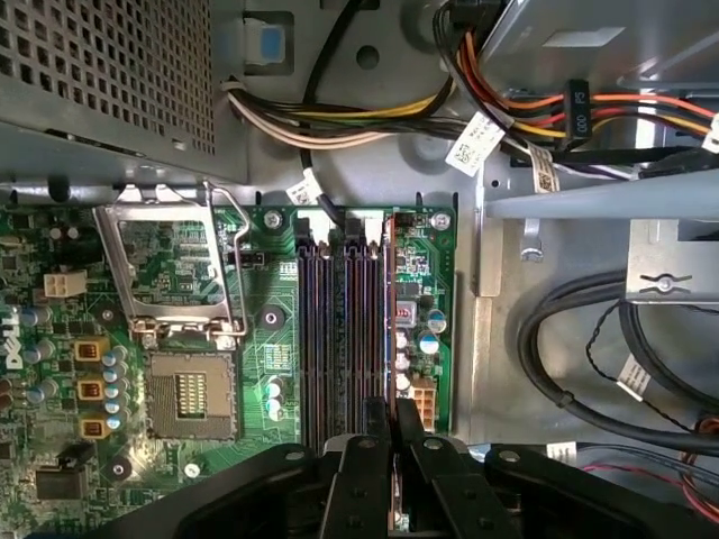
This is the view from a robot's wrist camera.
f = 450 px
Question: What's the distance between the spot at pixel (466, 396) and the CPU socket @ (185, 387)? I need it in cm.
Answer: 13.1 cm

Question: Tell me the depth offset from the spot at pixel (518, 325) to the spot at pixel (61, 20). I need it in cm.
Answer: -12.9 cm

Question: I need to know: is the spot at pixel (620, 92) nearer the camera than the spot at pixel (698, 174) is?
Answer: no

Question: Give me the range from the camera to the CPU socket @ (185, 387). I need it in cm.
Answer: 20.3 cm

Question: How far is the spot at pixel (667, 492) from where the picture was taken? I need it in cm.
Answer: 21.0 cm

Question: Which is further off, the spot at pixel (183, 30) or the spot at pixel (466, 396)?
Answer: the spot at pixel (466, 396)

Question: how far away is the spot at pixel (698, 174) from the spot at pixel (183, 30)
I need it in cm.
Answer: 13.7 cm

